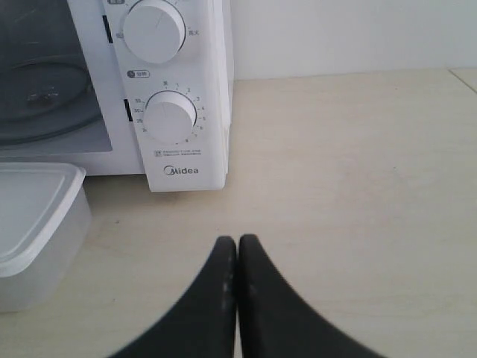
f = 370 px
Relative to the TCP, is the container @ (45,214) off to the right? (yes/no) No.
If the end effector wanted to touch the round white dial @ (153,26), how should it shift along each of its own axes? Shift 60 millimeters to the left, 71 millimeters up and 195 millimeters forward.
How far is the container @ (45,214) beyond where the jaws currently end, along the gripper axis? Estimated 183 millimeters.
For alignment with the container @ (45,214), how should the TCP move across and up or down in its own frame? The alignment correction needed for the container @ (45,214) in the tool frame is 161 millimeters to the left and 80 millimeters down.
